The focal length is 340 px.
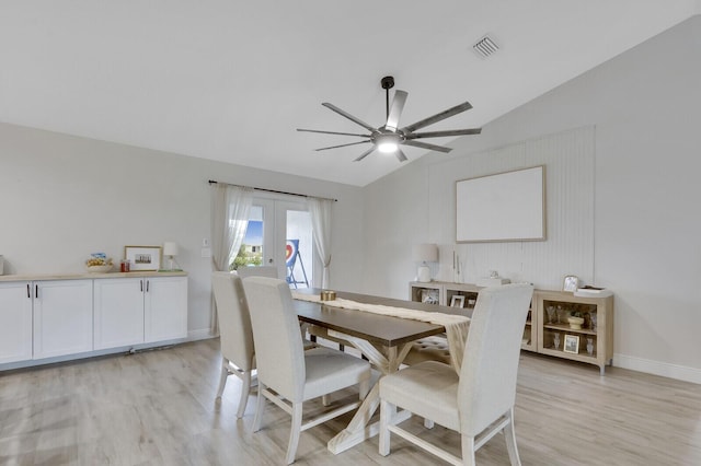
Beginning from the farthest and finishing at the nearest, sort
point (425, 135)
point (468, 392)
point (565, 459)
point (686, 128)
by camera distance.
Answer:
point (686, 128) → point (425, 135) → point (565, 459) → point (468, 392)

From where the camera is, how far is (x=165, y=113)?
358 centimetres

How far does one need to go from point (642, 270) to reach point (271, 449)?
380cm

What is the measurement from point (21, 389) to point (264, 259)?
287 centimetres

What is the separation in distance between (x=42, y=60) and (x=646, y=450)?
509cm

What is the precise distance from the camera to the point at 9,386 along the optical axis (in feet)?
9.50

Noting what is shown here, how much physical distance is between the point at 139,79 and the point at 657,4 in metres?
4.73

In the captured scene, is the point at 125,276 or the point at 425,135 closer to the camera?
the point at 425,135

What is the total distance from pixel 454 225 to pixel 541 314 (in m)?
1.70

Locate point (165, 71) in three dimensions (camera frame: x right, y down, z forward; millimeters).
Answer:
(-1643, -1438, 3004)

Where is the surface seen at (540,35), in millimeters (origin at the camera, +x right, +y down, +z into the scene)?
(1818, -1892, 3229)

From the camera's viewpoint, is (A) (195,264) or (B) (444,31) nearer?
(B) (444,31)

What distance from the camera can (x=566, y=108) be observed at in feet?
12.9

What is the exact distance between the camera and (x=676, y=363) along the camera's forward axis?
3.20m

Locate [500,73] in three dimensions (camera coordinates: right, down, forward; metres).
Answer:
(1.64, -1.75, 3.71)

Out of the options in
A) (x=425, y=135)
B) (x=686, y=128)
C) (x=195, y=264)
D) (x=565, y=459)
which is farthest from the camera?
(x=195, y=264)

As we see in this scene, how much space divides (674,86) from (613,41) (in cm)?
73

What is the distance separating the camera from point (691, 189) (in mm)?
3160

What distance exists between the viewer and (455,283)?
15.4 feet

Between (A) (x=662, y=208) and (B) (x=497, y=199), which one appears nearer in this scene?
(A) (x=662, y=208)

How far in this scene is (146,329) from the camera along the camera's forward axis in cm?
376

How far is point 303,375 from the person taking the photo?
1897mm

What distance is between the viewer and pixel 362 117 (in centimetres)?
411
